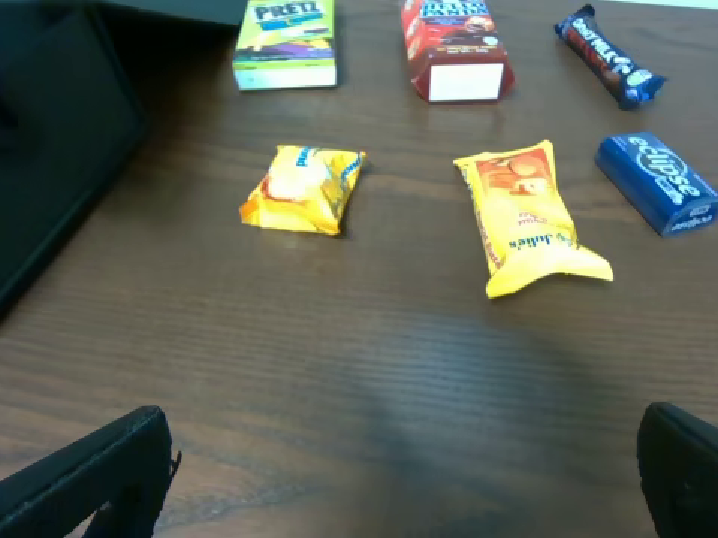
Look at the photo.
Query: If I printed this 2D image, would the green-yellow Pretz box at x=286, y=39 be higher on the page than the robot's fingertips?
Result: yes
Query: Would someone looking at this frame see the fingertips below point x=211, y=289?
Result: yes
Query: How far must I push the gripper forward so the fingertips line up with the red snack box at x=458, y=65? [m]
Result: 0.317 metres
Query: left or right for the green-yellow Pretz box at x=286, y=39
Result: left
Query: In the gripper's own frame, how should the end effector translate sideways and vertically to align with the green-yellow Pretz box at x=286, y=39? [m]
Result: 0.090 metres to the left, 0.076 metres up
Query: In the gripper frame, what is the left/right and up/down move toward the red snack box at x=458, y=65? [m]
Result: 0.044 metres to the right, 0.058 metres up
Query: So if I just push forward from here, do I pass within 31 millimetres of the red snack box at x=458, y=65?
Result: no
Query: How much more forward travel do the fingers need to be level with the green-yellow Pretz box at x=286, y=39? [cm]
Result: 35.5 centimetres
